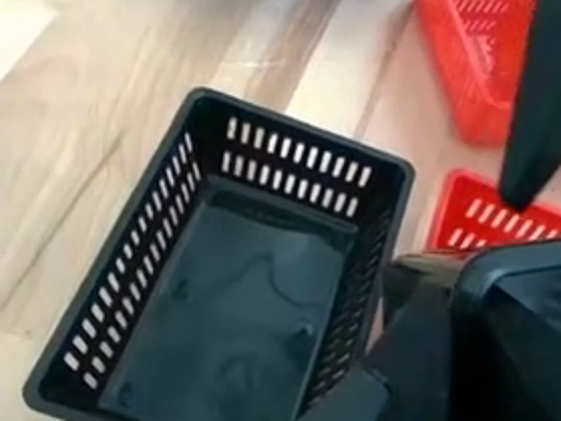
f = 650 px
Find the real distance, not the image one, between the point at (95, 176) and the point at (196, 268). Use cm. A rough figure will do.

7 cm

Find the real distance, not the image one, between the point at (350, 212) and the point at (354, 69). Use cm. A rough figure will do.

11 cm

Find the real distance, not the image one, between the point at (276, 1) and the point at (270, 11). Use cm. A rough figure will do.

1 cm

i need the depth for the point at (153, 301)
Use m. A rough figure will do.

0.31 m

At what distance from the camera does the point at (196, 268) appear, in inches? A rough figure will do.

13 in

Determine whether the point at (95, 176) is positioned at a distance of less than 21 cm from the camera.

no

